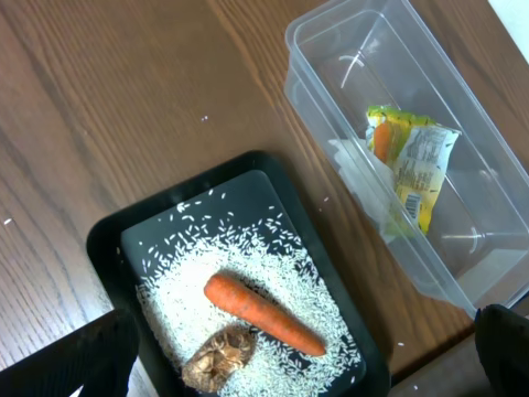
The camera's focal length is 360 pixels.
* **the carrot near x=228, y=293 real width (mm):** 24
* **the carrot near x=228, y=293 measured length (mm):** 131
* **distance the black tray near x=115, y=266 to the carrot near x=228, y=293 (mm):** 111
